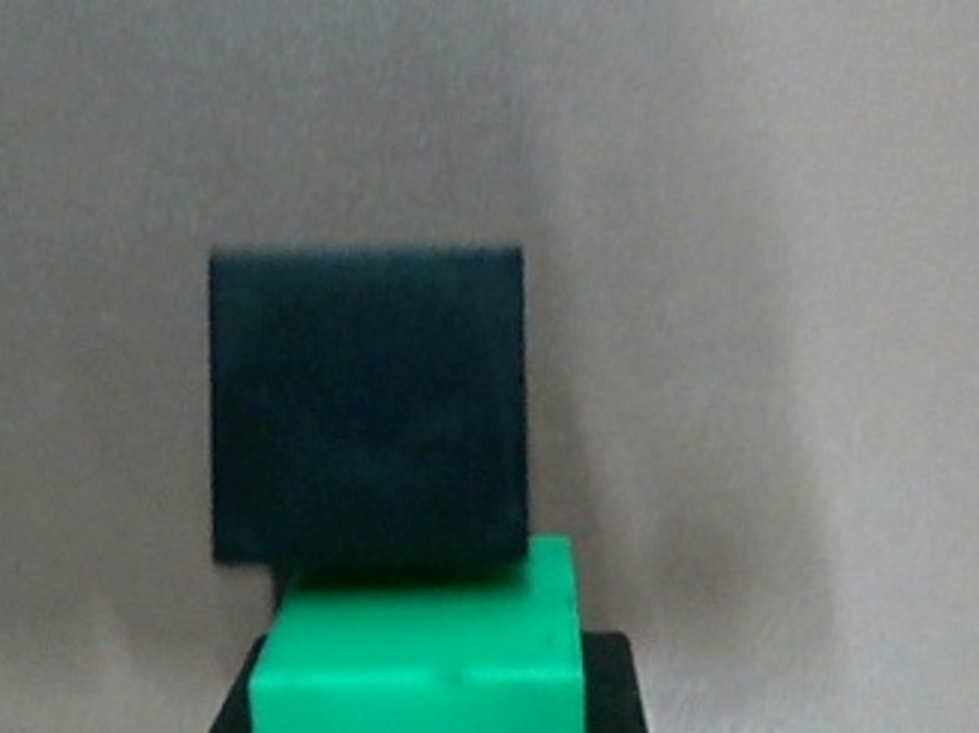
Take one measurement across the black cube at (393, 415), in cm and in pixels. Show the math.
Real size ≈ 3.3 cm
Edges: (213, 418), (525, 414)
Size in pixels = √((525 − 213)² + (418 − 414)²) = 312 px
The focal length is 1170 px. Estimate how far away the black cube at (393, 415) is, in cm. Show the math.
Depth = focal length × real size ÷ size in pixels = 1170 × 3.3 ÷ 312 = 12.4 cm
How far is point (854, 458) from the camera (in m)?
0.161
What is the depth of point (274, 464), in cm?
12.2
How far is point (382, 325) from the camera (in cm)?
12.2
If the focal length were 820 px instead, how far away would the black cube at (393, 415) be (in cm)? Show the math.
Depth = focal length × real size ÷ size in pixels = 820 × 3.3 ÷ 312 = 8.7 cm
